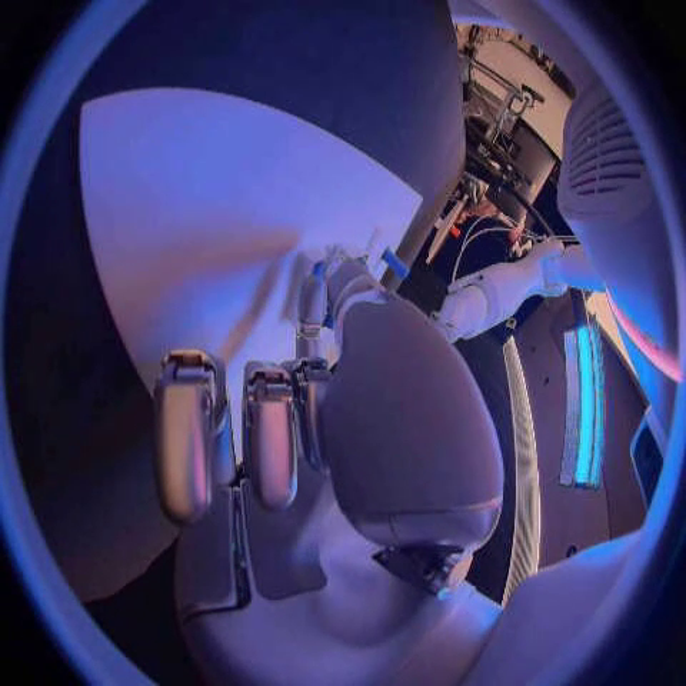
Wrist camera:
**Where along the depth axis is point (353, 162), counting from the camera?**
Seen from the camera, point (353, 162) lies at a depth of 10.5 centimeters.

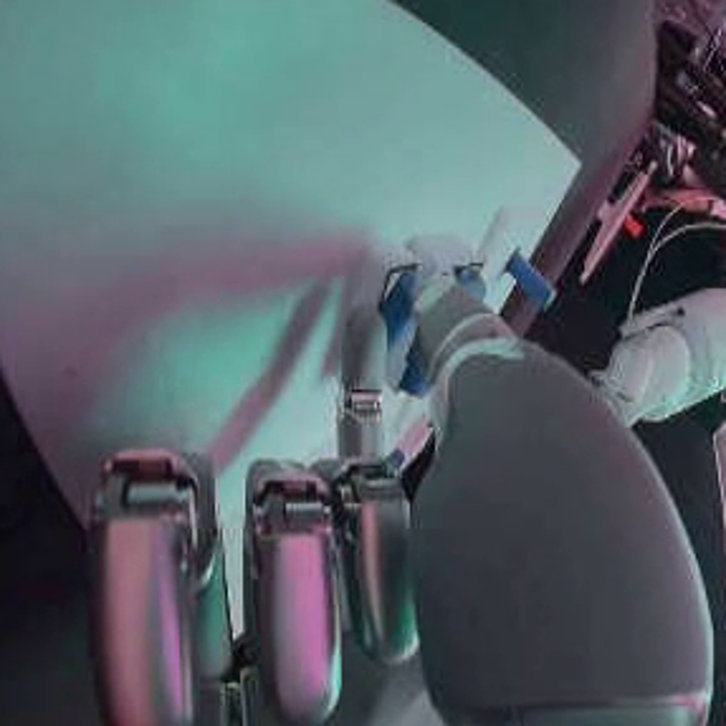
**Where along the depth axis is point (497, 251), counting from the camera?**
Seen from the camera, point (497, 251) lies at a depth of 21.8 centimeters.

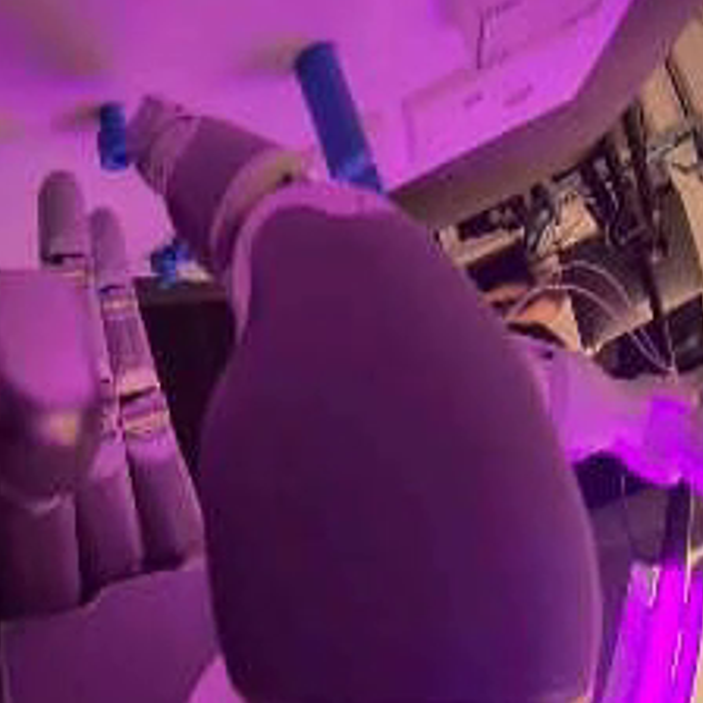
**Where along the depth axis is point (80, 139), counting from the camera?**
Seen from the camera, point (80, 139) lies at a depth of 11.7 centimeters.

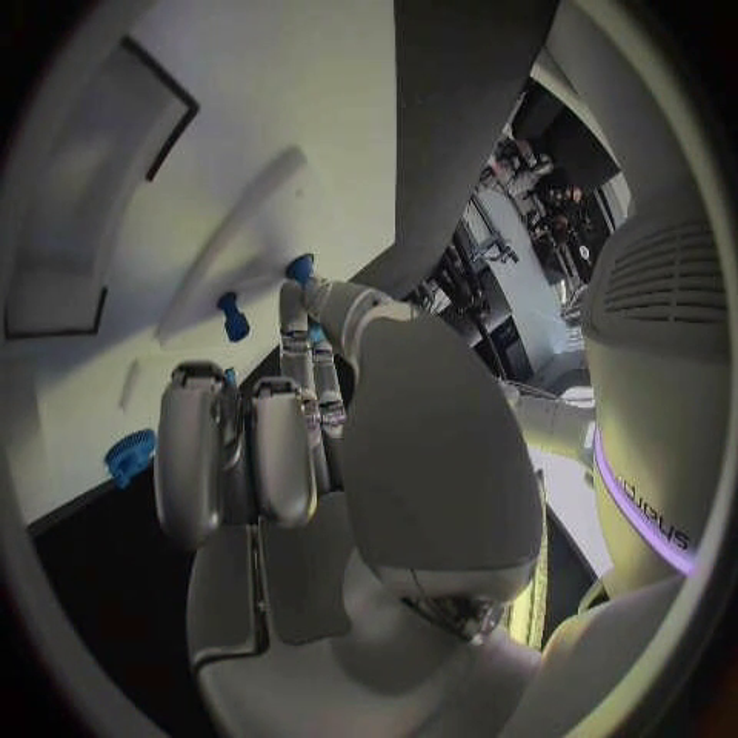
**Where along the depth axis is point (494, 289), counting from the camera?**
Seen from the camera, point (494, 289) lies at a depth of 127.9 centimeters.

